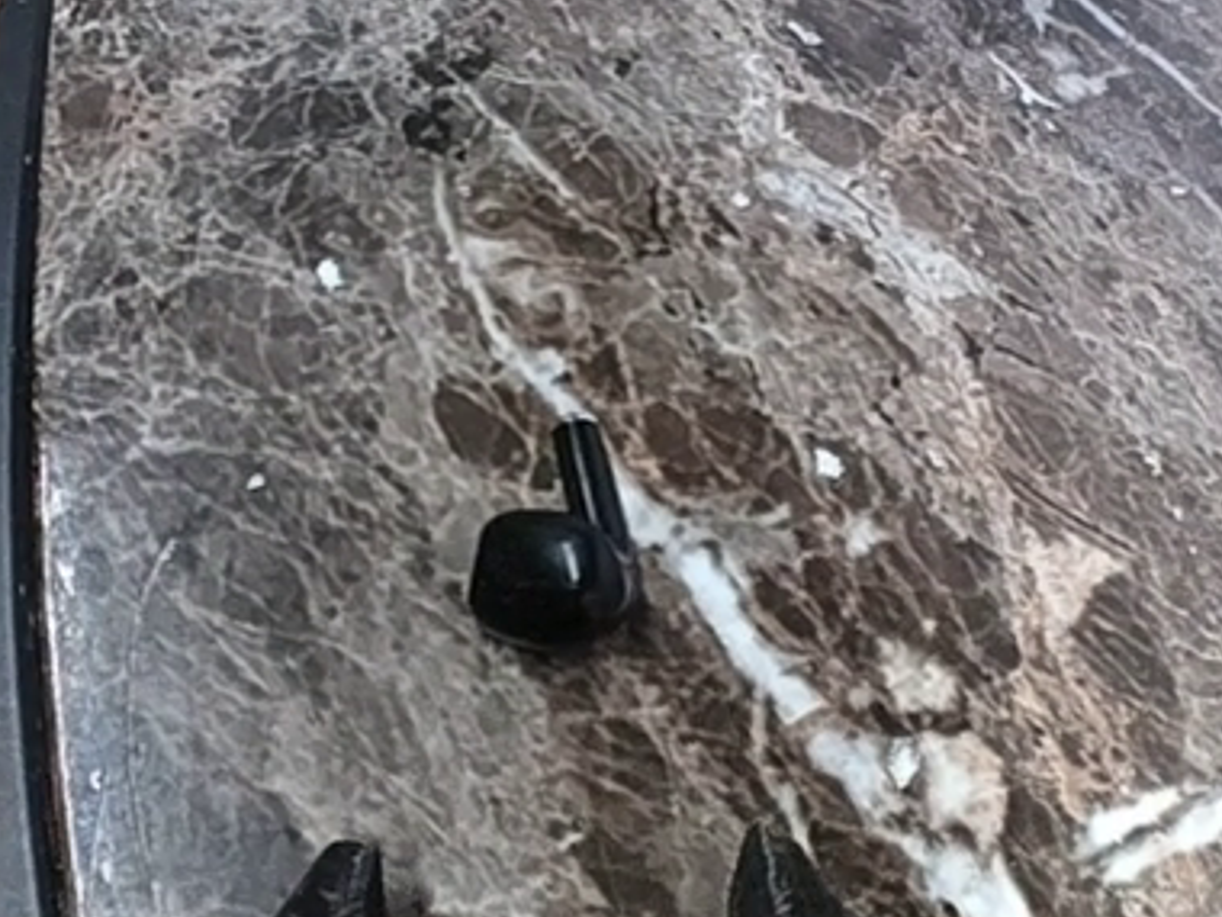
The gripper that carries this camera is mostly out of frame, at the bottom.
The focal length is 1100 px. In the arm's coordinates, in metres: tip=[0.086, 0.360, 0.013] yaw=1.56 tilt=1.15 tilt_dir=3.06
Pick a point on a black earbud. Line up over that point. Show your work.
Black earbud: at (554, 571)
Where the gripper would land: (546, 905)
Error right in the image ≈ 0.000 m
Error up in the image ≈ 0.032 m
Image right, in the arm's axes = (cos(yaw), sin(yaw)) = (cos(1.56), sin(1.56)) = (0.011, 1.000)
Image up, in the arm's axes = (-sin(yaw), cos(yaw)) = (-1.000, 0.011)
Move = error right · image right + error up · image up = 0.000 · (0.011, 1.000) + 0.032 · (-1.000, 0.011) = (-0.032, 0.000) m
Target = tip + move = (0.086, 0.360) + (-0.032, 0.000) = (0.054, 0.360) m
Distance to move = √((-0.032)² + 0.000²) = 0.032 m
Lined up already (within 0.02 m)? 0.032 ≥ 0.02, so no
